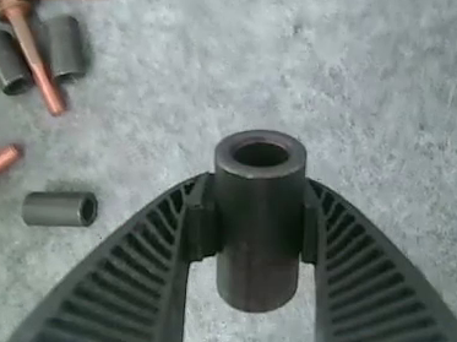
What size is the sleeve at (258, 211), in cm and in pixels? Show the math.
Actual span: about 4.3 cm
Opposite edges: (258, 130), (258, 311)
Span in pixels = 311 - 130 = 181 px
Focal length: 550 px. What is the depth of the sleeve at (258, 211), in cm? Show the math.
Distance from the camera = focal length * actual span / span in pixels = 550 * 4.3 / 181 = 13.1 cm
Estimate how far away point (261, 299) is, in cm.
13.0
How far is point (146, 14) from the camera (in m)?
0.313
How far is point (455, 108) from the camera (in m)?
0.269
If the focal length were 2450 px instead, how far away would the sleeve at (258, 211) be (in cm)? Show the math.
Distance from the camera = focal length * actual span / span in pixels = 2450 * 4.3 / 181 = 58.2 cm
